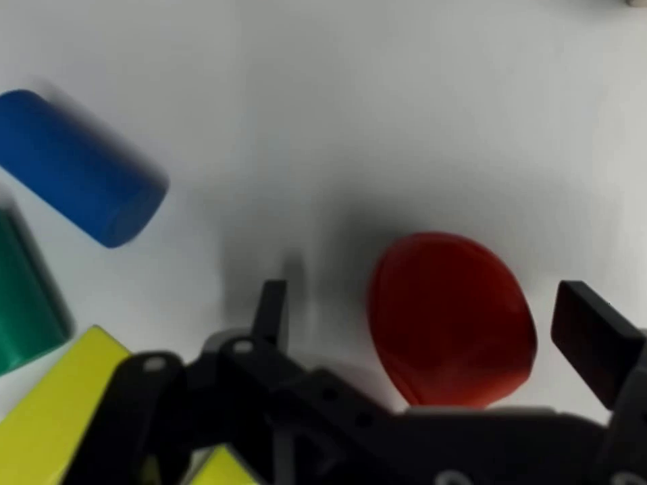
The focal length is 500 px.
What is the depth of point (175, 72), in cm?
19.4
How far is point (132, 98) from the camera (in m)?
0.196
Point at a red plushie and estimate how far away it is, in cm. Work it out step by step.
Position in the image: (450, 323)
Edges: (375, 351), (520, 289)
Size in the image = √((520 - 375)² + (351 - 289)²) = 158 px
True size ≈ 5.1 cm
Distance = focal length · true size / size in the image = 500 · 5.1 / 158 = 16.1 cm
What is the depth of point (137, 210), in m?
0.181
